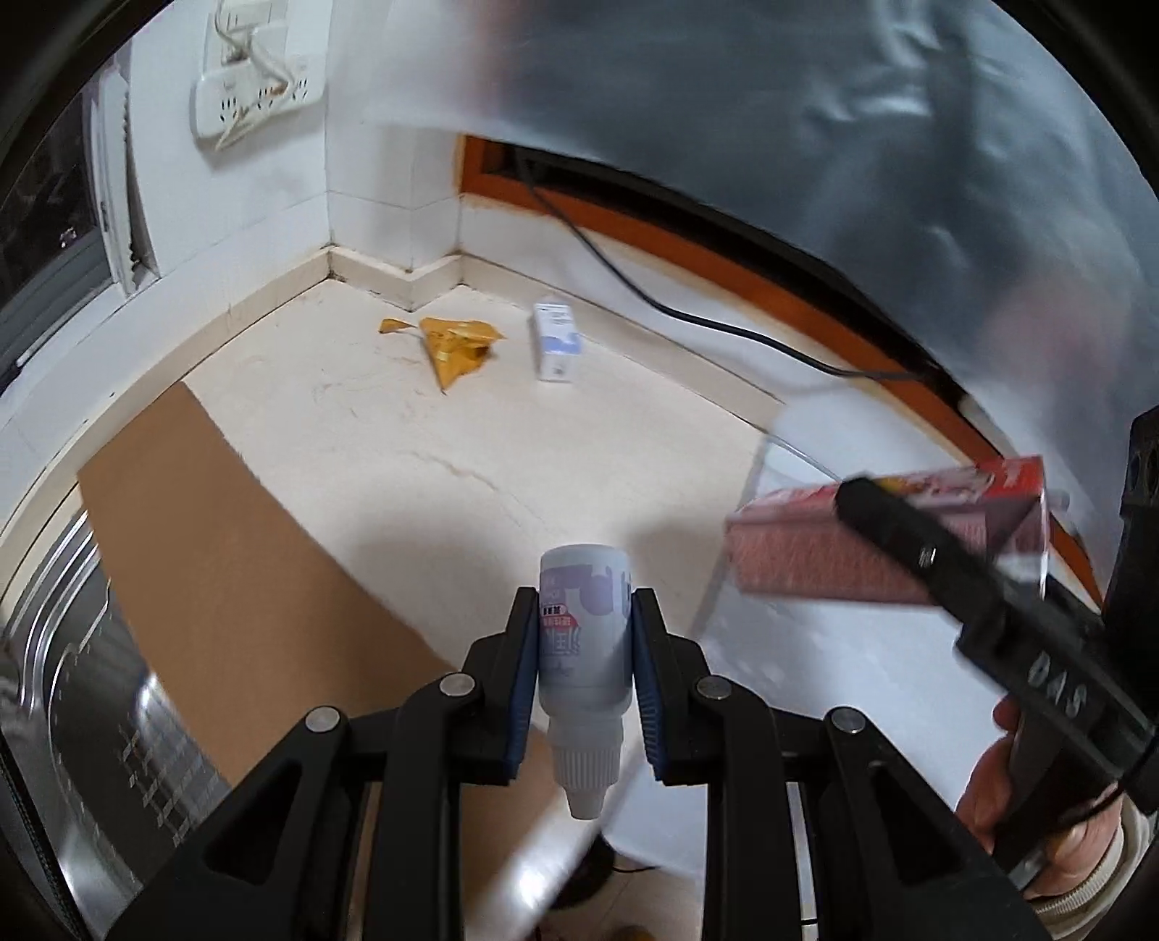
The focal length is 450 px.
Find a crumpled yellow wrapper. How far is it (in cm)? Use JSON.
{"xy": [453, 347], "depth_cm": 37.1}
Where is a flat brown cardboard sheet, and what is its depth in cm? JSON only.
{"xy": [216, 549], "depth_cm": 24.8}
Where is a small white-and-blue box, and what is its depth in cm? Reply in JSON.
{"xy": [555, 342], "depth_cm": 40.0}
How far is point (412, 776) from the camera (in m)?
0.05
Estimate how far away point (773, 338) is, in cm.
36.4
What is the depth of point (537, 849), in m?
0.20
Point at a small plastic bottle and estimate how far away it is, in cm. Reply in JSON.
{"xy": [583, 651], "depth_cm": 10.2}
